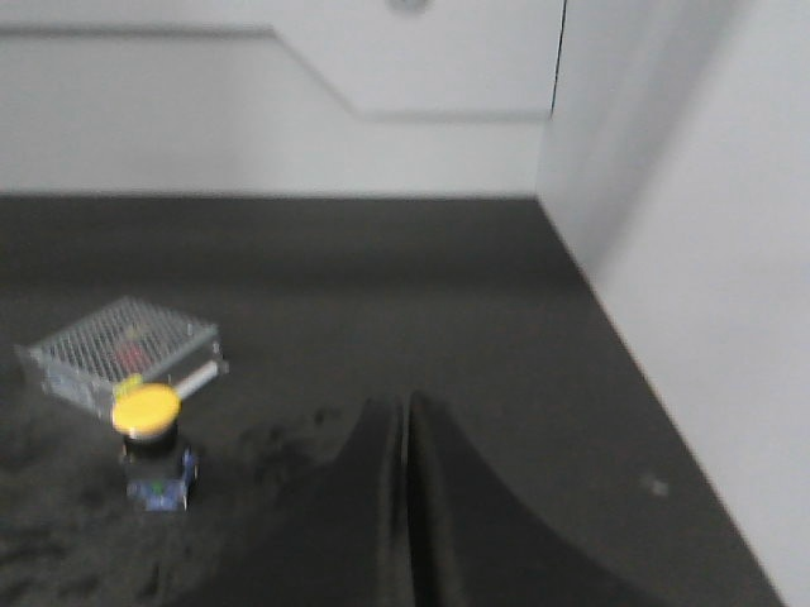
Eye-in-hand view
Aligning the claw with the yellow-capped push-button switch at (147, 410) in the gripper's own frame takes 6 inches left and 5 inches down.
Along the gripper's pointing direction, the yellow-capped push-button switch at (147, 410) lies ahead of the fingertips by 9 inches.
